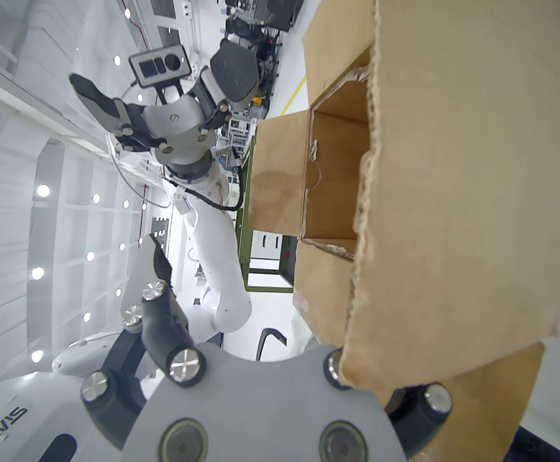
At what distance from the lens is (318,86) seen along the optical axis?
0.32 metres

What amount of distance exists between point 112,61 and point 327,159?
6292 millimetres

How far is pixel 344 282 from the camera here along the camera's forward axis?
0.23 meters

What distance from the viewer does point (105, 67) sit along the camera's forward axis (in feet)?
13.37

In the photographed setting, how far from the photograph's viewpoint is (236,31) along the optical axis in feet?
11.07

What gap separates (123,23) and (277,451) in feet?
23.11

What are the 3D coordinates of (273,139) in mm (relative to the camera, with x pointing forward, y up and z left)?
(404, 162, 1)

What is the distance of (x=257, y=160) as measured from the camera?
42.4 centimetres

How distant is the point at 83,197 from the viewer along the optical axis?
4.51m

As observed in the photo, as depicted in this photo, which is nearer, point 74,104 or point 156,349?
point 156,349

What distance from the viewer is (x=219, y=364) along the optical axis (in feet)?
0.19

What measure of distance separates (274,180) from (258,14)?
12.545 feet

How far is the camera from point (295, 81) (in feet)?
9.09

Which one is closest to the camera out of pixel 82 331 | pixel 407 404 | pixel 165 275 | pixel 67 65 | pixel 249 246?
pixel 407 404

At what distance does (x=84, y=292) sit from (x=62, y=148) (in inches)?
127.87

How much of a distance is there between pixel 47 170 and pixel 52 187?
322 mm

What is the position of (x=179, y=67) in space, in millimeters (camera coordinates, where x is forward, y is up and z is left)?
(240, 187, 113)

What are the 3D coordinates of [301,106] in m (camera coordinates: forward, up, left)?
(2.517, 1.437, -0.337)

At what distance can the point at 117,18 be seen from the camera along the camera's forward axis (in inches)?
158.13

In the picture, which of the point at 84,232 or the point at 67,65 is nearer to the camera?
the point at 67,65

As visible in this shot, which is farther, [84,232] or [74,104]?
[84,232]

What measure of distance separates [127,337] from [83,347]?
1.425 ft

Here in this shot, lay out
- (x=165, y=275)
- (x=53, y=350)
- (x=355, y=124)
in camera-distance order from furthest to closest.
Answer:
(x=53, y=350)
(x=355, y=124)
(x=165, y=275)
